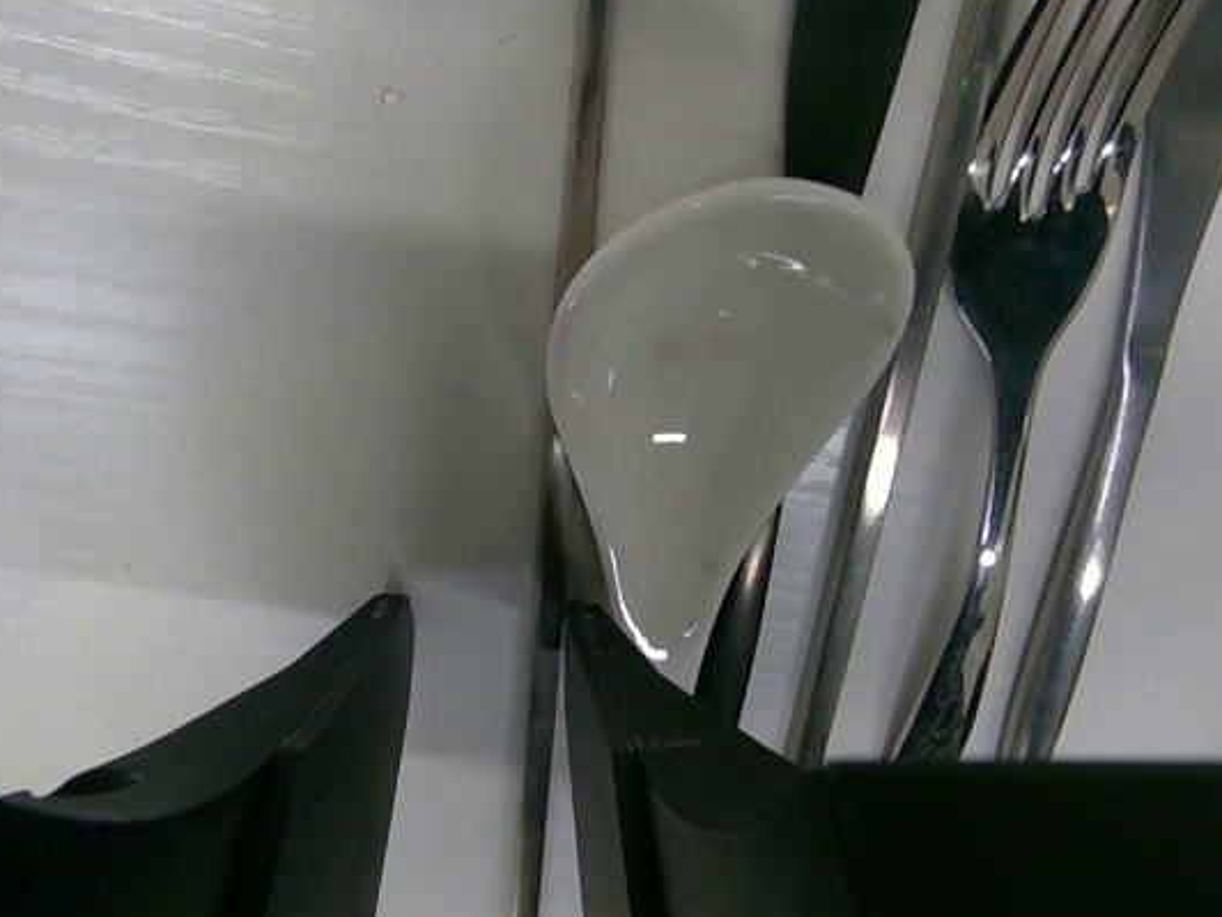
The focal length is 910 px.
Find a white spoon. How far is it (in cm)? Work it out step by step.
Pixel: (729, 329)
Edges: (597, 535), (815, 184)
Apparent size = sqrt((815 - 597)^2 + (535 - 184)^2) = 413 px
True size ≈ 5.5 cm
Depth = focal length * true size / apparent size = 910 * 5.5 / 413 = 12.1 cm
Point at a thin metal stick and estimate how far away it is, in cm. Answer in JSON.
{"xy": [596, 8], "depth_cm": 10.1}
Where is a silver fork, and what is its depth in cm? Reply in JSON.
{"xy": [1064, 122], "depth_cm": 11.2}
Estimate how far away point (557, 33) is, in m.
0.103
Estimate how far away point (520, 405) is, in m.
0.129
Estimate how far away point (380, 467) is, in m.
0.133
